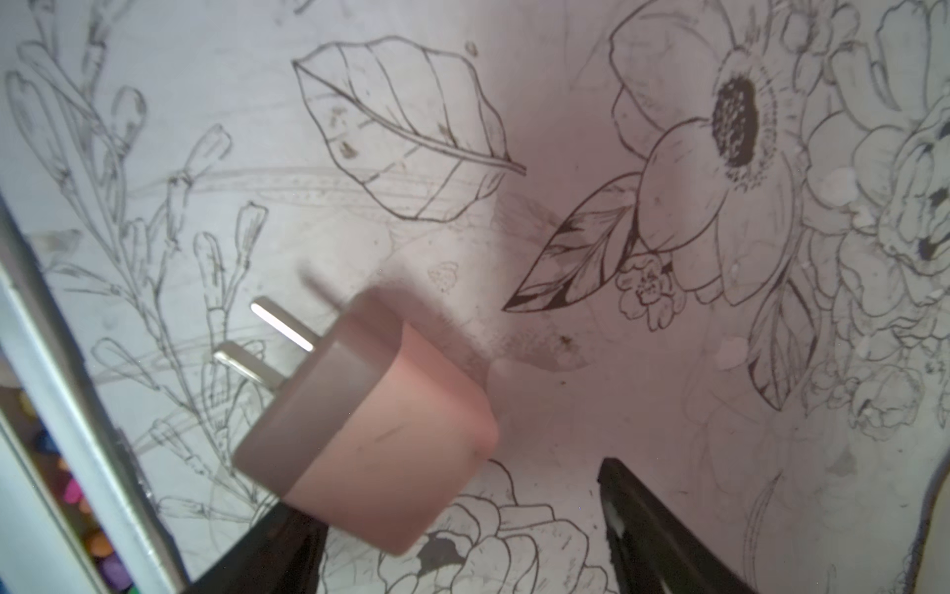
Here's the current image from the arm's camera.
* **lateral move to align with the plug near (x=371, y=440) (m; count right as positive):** -0.020
